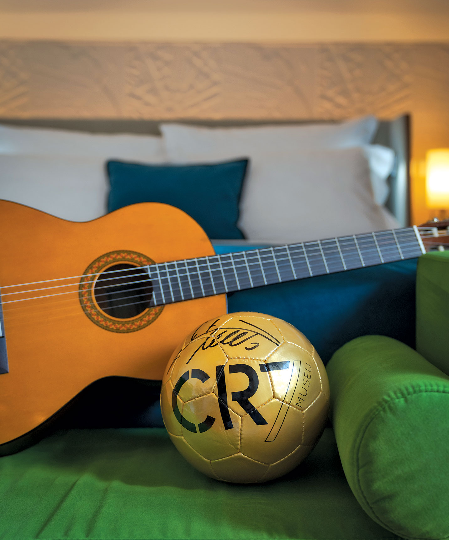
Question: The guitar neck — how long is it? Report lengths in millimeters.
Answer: Approx. 454 mm

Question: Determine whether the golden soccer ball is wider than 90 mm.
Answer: Yes

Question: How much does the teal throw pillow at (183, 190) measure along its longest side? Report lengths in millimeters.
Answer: Approx. 347 mm

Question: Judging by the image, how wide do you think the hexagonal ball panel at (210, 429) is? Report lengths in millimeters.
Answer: Approx. 82 mm

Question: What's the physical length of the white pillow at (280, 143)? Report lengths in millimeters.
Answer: Approx. 776 mm

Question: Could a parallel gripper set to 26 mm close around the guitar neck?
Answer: No

